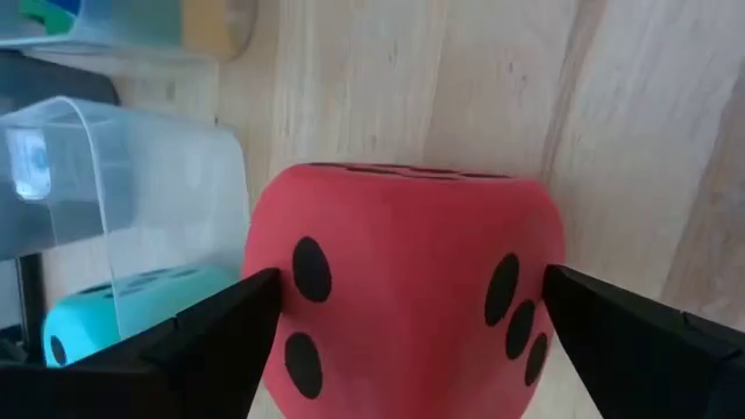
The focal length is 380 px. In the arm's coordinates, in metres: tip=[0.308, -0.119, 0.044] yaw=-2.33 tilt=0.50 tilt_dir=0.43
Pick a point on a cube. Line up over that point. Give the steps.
Cube: pixel (408, 292)
Where the gripper would land: (410, 278)
Error right in the image ≈ 0.011 m
Error up in the image ≈ 0.007 m (as if seen from straight overhead; perspective puts the point's pixel below the landing spot)
Image right, in the arm's axes = (cos(yaw), sin(yaw)) = (cos(-2.33), sin(-2.33)) = (-0.688, -0.725)
Image up, in the arm's axes = (-sin(yaw), cos(yaw)) = (0.725, -0.688)
Move = error right × image right + error up × image up = 0.011 × (-0.688, -0.725) + 0.007 × (0.725, -0.688) = (-0.002, -0.013) m
Target = tip + move = (0.308, -0.119) + (-0.002, -0.013) = (0.306, -0.132) m
Length of the move = √((-0.002)² + (-0.013)²) = 0.013 m
Lined up before moving (within 0.02 m)? 0.013 < 0.02, so yes
